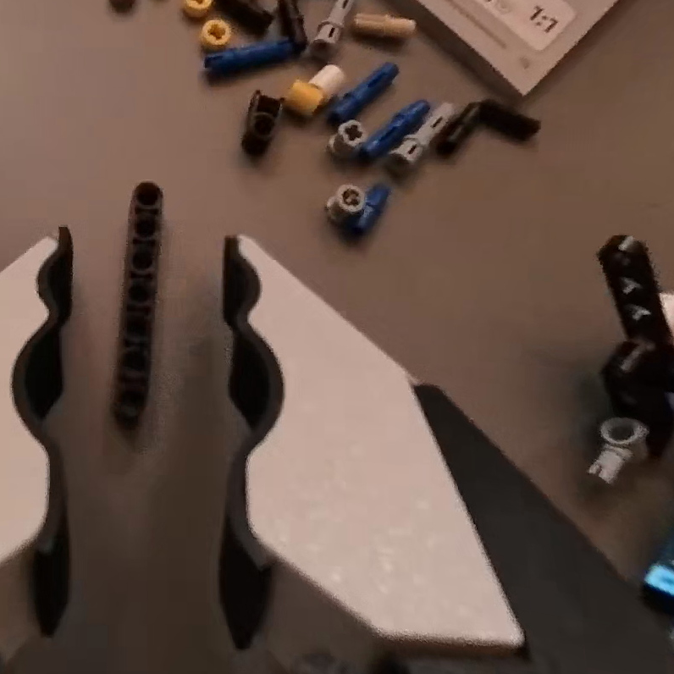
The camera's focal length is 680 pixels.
Which one is deeper in the image, the spot at 84,14 or the spot at 350,425? Reply in plain English.
Answer:
the spot at 84,14
Which one is deeper in the image, the spot at 154,643 or the spot at 189,121? Reply in plain English.
Answer:
the spot at 189,121
Which one is deeper in the image, the spot at 87,161 or the spot at 488,122? Reply in plain English.
Answer:
the spot at 488,122
